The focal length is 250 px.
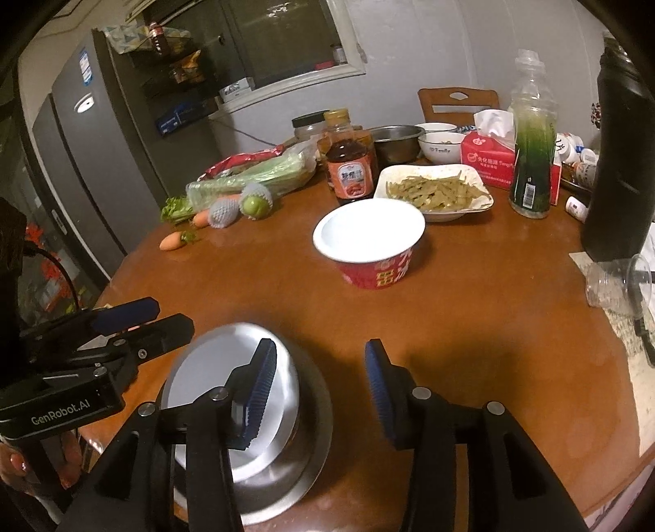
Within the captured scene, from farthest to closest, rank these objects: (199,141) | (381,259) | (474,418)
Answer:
(199,141)
(381,259)
(474,418)

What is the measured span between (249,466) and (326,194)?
0.429 m

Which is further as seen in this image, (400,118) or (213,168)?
(400,118)

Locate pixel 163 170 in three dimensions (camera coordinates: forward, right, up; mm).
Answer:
(888, -714, 488)

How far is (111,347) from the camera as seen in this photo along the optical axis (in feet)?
0.278

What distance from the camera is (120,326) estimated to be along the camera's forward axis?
139 millimetres

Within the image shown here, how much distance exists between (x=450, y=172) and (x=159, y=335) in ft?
1.410

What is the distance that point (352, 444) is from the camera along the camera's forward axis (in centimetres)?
14.9

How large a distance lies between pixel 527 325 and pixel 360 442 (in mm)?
173

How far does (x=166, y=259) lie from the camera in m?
0.444

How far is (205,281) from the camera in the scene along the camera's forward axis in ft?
1.121

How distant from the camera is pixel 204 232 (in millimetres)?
475

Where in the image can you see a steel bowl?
(287, 471)

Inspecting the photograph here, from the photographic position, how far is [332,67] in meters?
0.970

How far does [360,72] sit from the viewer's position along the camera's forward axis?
97.4cm

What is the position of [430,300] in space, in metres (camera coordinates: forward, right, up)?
(0.221, 0.100, -0.019)

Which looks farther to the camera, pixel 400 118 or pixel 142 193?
pixel 400 118

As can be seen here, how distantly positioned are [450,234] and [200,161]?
132.6 cm
